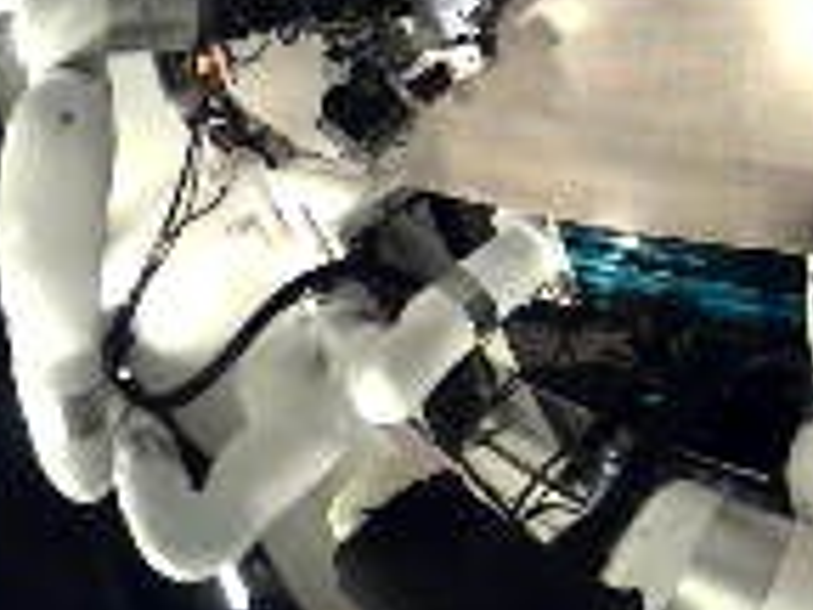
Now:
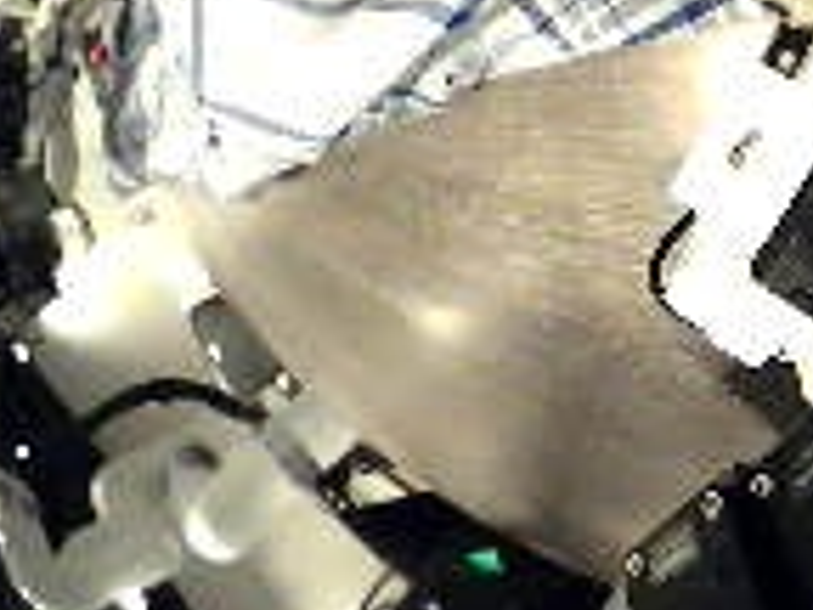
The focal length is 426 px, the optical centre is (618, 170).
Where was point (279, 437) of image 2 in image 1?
[458, 282]
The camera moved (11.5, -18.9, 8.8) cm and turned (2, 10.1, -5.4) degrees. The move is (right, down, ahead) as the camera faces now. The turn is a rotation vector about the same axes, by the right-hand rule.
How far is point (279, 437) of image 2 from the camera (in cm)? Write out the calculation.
In image 1: (458, 282)
Lens distortion: too large to triangulate
Depth by eye ≈ 36.9 cm
